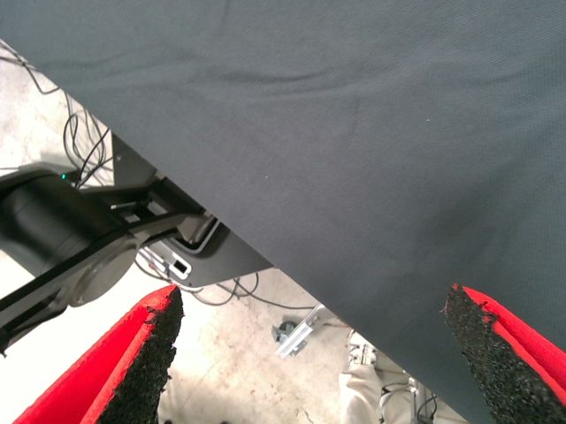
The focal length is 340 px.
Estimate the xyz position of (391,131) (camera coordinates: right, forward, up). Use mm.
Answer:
(48, 154, 40)

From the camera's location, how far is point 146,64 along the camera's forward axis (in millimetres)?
177

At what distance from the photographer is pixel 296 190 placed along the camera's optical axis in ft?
0.581

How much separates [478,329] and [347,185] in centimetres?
9.9

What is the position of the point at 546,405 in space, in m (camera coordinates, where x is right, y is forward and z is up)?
(0.050, 0.064, -0.036)

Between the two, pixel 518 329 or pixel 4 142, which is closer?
pixel 518 329

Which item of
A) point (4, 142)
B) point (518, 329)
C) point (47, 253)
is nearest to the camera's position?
point (518, 329)

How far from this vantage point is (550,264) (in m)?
0.154

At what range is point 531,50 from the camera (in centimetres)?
13.0

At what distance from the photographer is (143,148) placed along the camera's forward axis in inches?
7.69

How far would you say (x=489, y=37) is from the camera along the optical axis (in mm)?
132

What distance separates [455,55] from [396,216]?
7.4 centimetres

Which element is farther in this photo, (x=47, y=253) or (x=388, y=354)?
(x=47, y=253)

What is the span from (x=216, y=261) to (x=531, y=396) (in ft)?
3.021

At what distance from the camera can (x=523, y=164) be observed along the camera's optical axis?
14.3 cm

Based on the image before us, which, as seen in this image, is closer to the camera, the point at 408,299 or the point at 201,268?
the point at 408,299

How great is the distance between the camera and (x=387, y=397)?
1.243m

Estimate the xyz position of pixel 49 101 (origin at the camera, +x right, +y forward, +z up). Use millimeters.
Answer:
(-1021, 1456, 508)

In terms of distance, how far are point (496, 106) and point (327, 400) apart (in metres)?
1.651

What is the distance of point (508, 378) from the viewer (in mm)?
71

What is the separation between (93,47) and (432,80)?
0.175 m

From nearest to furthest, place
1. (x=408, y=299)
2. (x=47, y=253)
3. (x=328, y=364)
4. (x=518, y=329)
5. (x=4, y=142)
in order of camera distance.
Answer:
(x=518, y=329)
(x=408, y=299)
(x=47, y=253)
(x=328, y=364)
(x=4, y=142)

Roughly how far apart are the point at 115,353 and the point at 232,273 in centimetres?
91.5
